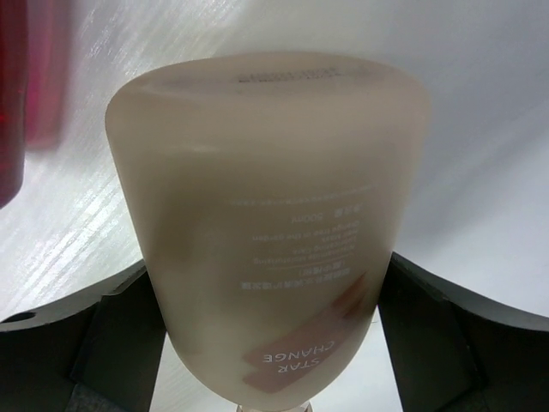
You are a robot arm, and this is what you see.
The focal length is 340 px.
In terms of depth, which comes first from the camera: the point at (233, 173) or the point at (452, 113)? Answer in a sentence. It looks like the point at (233, 173) is nearer.
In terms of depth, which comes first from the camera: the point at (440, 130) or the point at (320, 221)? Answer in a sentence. It looks like the point at (320, 221) is nearer.
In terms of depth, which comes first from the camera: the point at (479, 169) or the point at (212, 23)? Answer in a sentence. It looks like the point at (212, 23) is nearer.
